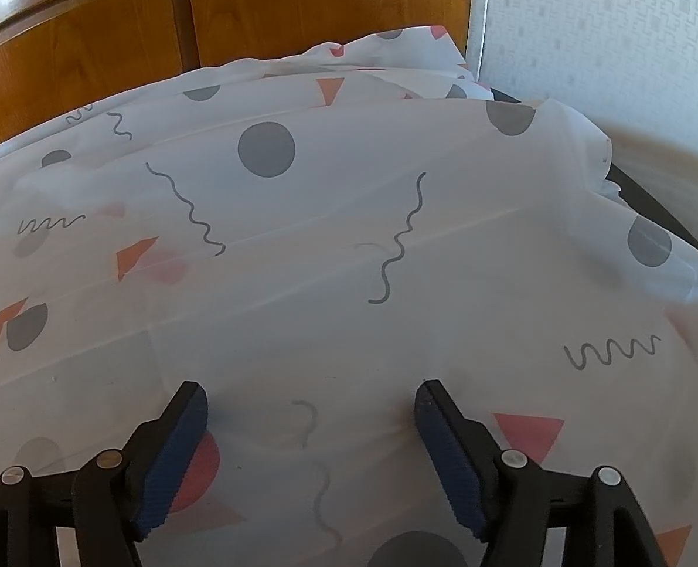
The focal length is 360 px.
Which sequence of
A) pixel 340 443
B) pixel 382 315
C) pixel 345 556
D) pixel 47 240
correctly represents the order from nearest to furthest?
pixel 345 556, pixel 340 443, pixel 382 315, pixel 47 240

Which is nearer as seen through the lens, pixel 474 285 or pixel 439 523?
pixel 439 523

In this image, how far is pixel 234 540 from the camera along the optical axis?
0.082 meters

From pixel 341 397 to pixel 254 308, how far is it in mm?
51

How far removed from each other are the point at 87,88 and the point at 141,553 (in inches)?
16.35

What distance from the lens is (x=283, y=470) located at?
10.0 centimetres

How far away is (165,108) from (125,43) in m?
0.154

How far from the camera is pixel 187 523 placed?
0.275 feet

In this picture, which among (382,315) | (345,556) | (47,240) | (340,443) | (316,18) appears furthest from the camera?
(316,18)

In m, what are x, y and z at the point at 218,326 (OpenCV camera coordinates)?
(-0.051, 0.017, 0.135)

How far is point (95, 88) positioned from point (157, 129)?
0.169m

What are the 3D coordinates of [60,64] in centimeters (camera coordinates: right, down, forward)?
(-29.4, -23.6, 23.3)

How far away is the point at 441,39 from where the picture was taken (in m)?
0.287

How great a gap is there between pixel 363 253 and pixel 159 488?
12.5 cm

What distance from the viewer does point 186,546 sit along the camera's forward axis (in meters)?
0.078

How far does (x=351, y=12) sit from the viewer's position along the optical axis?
0.340m

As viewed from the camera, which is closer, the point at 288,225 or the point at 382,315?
the point at 382,315

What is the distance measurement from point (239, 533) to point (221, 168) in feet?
0.568

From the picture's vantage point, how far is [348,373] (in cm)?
12.5

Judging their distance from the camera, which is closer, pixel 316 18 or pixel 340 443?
pixel 340 443

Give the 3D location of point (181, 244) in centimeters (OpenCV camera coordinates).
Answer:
(-8.4, -2.0, 16.7)

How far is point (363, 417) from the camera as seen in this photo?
4.48 inches

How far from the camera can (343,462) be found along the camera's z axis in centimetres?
10.3
